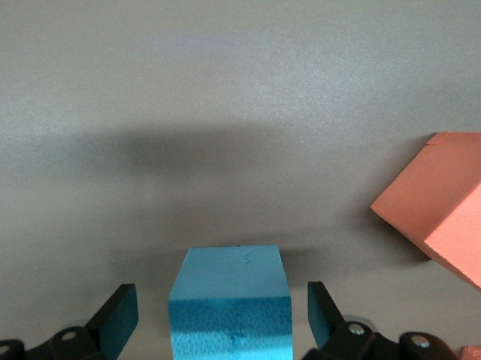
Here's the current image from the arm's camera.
am i left of the orange cube at 440,226 -> yes
Where is the light blue block at 229,304 left-right relative to the gripper fingers, and how far? -> 0.5 cm to the right
Vertical misalignment, gripper frame, to the orange cube at 440,226: how much and which way? -> 4.4 cm up
